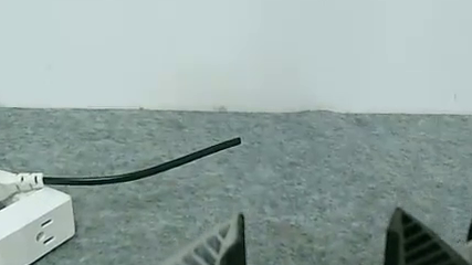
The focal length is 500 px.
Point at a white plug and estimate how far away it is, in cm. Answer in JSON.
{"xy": [35, 222], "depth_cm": 27.3}
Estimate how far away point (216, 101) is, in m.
0.493
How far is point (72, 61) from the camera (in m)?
0.421
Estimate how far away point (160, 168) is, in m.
0.348
